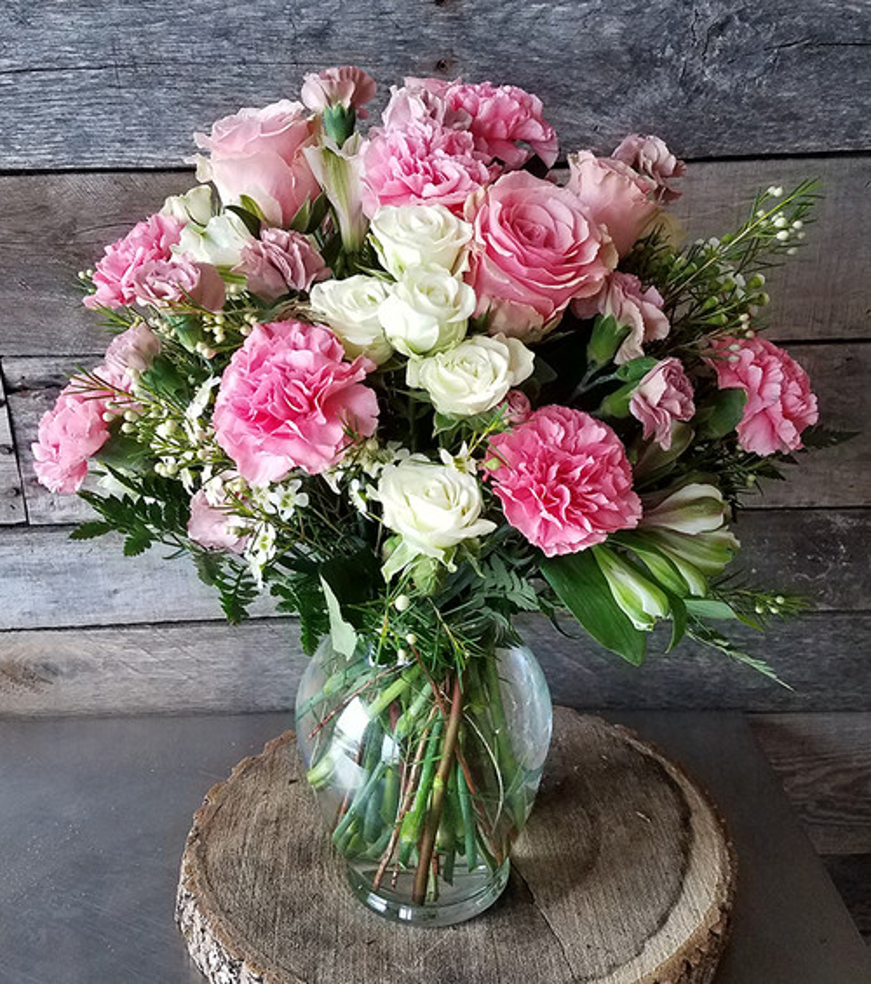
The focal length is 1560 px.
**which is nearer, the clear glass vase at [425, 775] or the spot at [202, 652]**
clear glass vase at [425, 775]

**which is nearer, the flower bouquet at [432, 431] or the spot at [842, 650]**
flower bouquet at [432, 431]

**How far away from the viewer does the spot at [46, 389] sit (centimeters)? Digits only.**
104.1

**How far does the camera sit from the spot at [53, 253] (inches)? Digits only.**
39.5

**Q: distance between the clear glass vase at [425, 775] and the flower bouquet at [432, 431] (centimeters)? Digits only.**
19.8

